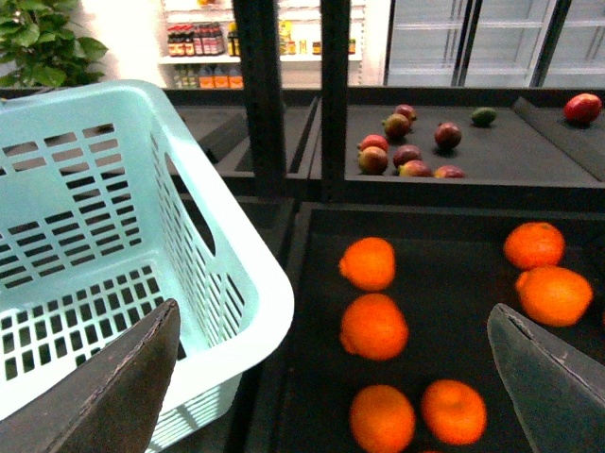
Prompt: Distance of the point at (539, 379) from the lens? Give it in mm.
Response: About 81 mm from the camera.

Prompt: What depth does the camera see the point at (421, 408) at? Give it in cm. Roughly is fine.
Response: Roughly 46 cm.

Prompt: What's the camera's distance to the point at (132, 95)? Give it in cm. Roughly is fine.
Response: I'd estimate 32 cm.

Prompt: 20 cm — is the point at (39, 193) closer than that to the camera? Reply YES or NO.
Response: NO

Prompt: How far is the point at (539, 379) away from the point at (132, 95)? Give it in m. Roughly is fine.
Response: About 0.35 m apart.

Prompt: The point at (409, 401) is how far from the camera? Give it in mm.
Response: About 481 mm.

